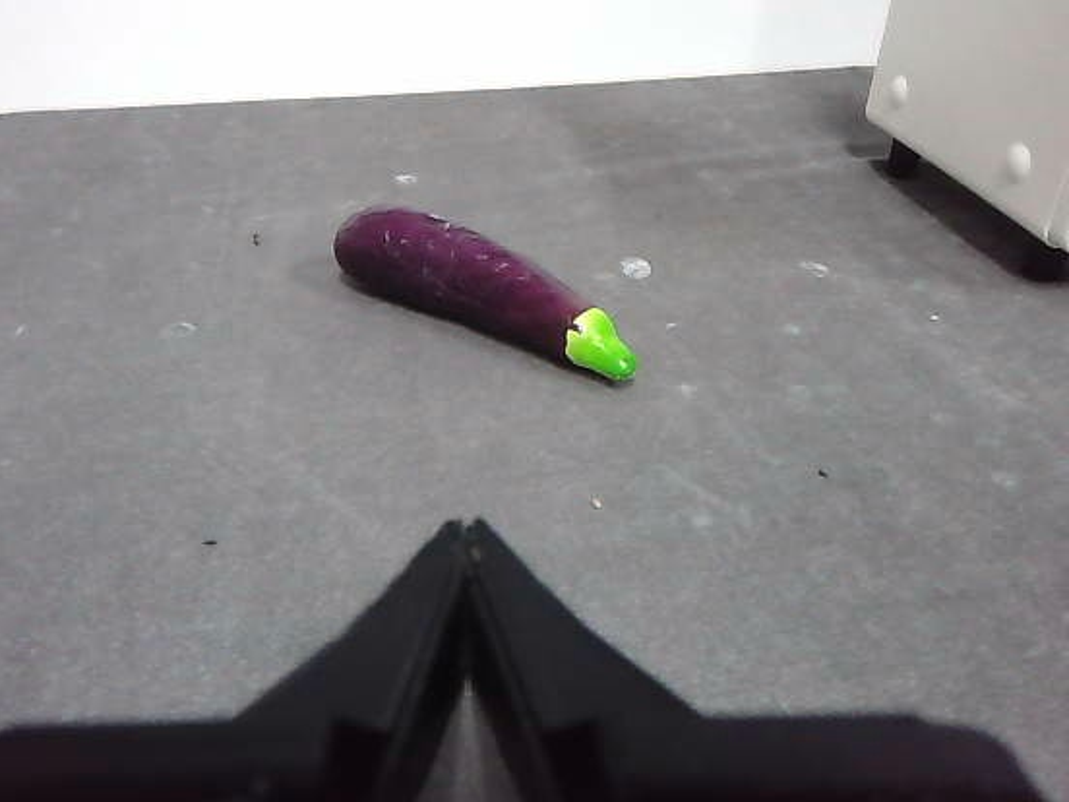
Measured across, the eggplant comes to 0.04 meters.
